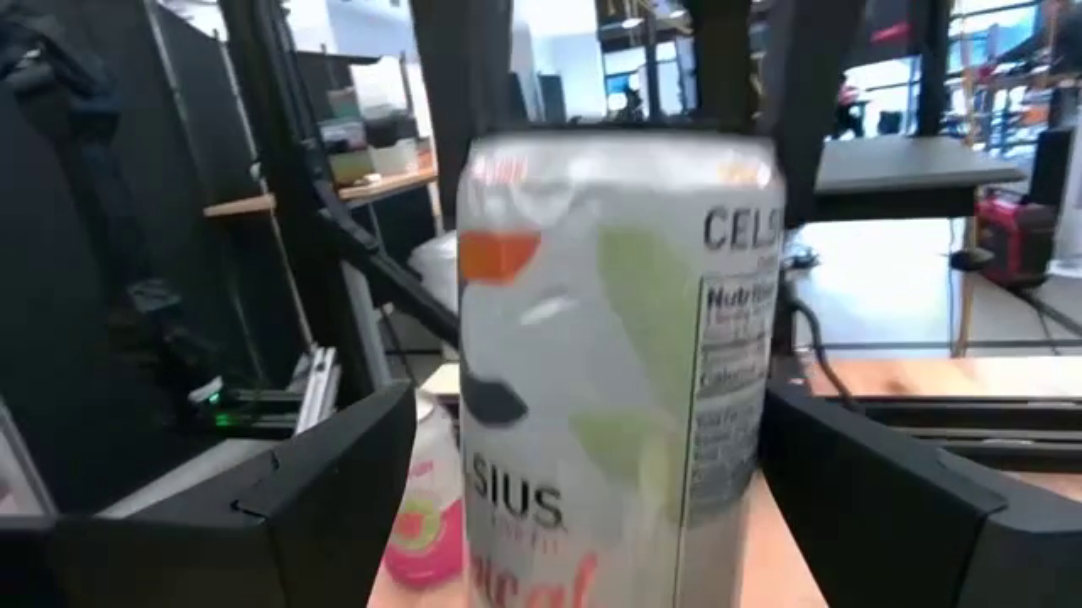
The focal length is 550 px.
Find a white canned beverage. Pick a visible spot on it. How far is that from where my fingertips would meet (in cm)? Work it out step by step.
Where the fingertips would meet: at (589, 401), depth ≈ 10.9 cm
White canned beverage: at (611, 372), depth ≈ 8.0 cm
Forward = object depth - fingertip depth = 8.0 - 10.9 = -2.9 cm
Right of the fingertips ≈ 0.0 cm
Down from the fingertips ≈ -0.9 cm
Straight-line distance = √(forward² + right² + down²) = √((-2.9)² + 0.0² + (-0.9)²) = 3.0 cm
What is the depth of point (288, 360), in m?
2.591
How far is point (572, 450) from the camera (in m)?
0.083
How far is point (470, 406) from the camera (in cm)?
9.2
